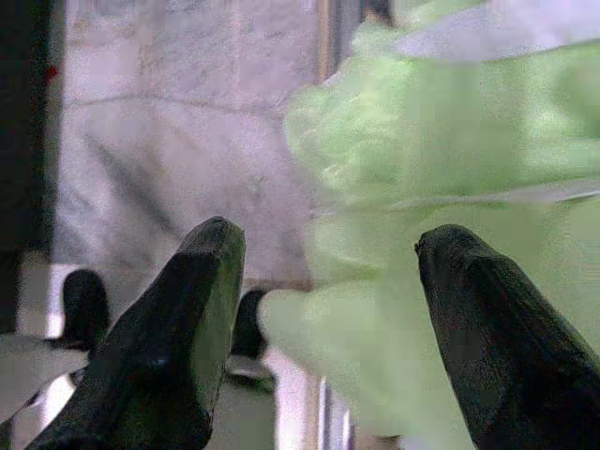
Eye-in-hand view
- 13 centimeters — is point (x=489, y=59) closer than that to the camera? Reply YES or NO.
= NO
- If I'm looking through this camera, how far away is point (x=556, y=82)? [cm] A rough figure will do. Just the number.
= 15
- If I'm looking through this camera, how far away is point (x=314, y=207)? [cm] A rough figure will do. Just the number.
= 68
